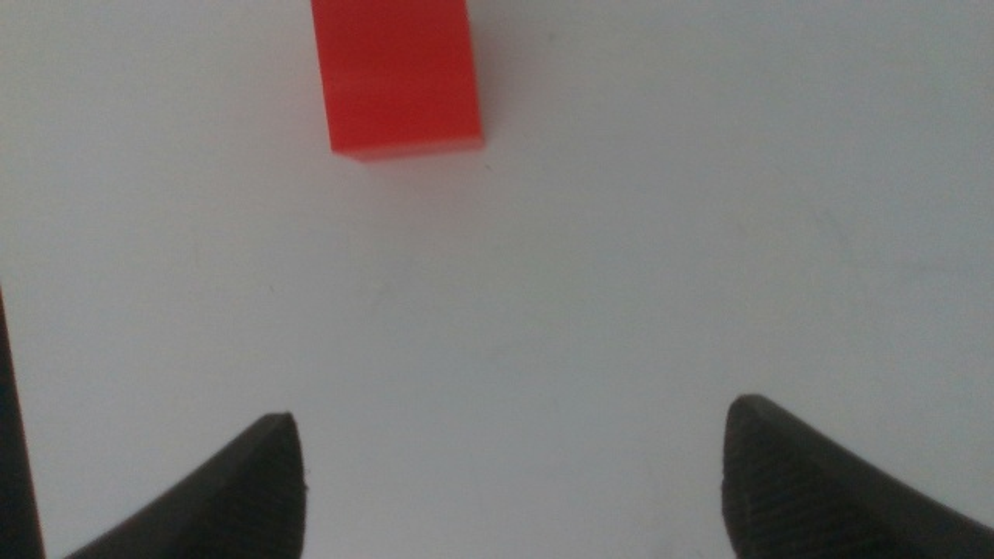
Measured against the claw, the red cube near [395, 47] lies left.
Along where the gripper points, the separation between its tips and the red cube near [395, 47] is 0.141 m.
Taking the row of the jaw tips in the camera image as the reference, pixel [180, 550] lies below it.
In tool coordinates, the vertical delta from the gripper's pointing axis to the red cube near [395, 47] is 0.056 m up.
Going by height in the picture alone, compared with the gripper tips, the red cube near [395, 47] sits higher.
